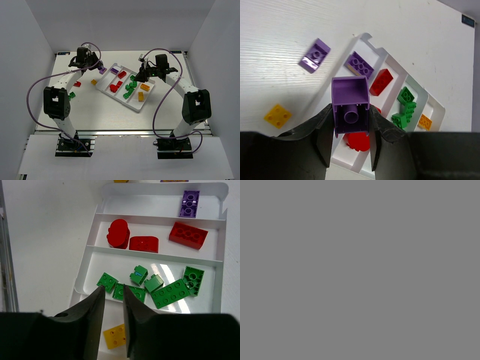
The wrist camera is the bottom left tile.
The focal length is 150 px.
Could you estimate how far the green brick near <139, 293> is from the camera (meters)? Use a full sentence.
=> Judging by eye, the green brick near <139, 293> is 0.285 m from the camera.
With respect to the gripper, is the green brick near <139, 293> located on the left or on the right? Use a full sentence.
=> In this image, the green brick near <139, 293> sits on the gripper's right.
